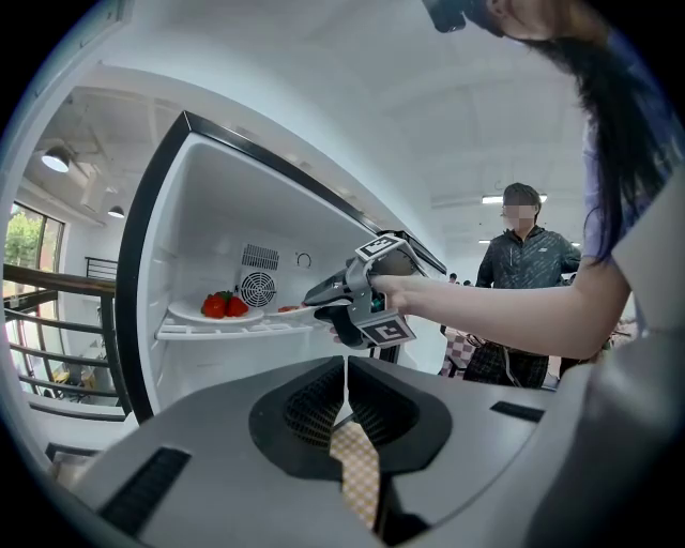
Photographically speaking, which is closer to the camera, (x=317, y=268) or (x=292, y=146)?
(x=317, y=268)

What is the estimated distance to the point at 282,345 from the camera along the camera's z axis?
0.40 meters

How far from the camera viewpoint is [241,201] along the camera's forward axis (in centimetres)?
20.8

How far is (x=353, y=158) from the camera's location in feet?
4.76

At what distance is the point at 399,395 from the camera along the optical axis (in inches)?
2.37

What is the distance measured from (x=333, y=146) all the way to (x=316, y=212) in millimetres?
1467

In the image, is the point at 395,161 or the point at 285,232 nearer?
the point at 285,232

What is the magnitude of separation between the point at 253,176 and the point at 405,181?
2886 mm

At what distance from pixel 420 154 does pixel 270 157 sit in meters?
3.41

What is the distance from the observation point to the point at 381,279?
0.22 m

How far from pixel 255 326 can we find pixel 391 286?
7.80 inches

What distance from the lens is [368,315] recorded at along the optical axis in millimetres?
172

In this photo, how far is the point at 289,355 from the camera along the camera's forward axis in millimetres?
413

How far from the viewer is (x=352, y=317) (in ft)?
0.61

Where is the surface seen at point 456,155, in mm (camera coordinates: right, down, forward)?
(2050, -2201, 2196)

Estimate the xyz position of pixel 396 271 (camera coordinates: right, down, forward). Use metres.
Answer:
(0.081, -0.007, 0.245)

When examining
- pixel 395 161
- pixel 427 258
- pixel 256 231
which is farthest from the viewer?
pixel 395 161
